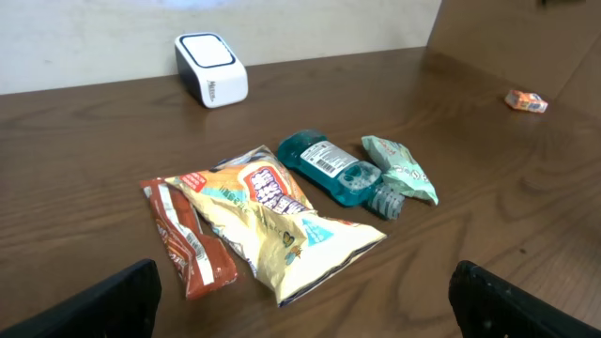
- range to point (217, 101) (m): 0.519
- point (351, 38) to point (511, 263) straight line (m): 0.661
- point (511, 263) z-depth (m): 0.345
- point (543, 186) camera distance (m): 0.475
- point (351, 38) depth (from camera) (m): 0.809
